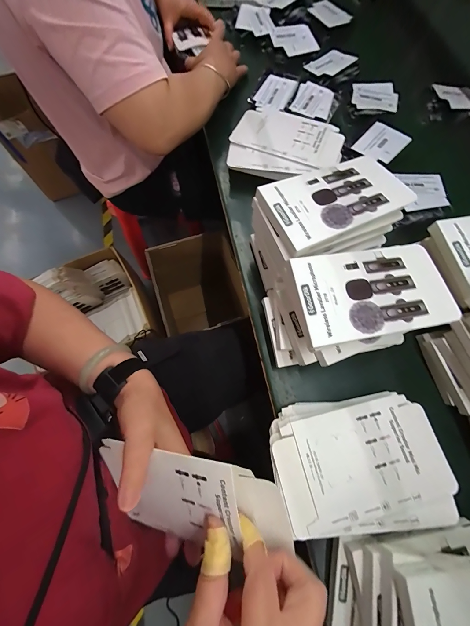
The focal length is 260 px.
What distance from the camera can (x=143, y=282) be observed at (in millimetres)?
1169

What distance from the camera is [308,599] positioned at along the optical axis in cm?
17.2

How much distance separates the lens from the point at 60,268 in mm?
820

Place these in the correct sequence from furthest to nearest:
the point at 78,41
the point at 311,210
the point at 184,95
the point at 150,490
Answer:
the point at 184,95, the point at 78,41, the point at 311,210, the point at 150,490

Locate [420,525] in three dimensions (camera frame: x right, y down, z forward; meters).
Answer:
(0.205, 0.235, 0.285)

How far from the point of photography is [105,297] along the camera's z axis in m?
1.052

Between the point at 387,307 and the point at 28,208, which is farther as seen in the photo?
the point at 28,208

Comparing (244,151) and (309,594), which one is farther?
(244,151)

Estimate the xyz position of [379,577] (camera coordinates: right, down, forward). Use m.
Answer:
(0.146, 0.268, 0.261)

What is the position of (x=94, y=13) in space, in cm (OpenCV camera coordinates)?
(-17.5, -37.5, 32.3)

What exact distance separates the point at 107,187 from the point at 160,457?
2.294 feet

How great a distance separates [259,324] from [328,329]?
0.513ft

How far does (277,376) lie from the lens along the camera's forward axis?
1.264 feet

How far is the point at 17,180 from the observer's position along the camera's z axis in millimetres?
1392

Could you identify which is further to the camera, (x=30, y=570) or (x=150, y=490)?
(x=150, y=490)

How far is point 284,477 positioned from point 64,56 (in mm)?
622

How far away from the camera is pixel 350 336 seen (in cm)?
26.6

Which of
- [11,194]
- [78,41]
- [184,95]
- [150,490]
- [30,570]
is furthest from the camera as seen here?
[11,194]

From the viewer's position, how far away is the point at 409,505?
291 mm

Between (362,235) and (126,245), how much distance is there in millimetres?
1292

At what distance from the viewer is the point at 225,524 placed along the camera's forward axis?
0.659 feet

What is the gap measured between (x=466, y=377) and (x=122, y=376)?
42.6 cm

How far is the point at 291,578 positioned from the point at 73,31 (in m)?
0.625
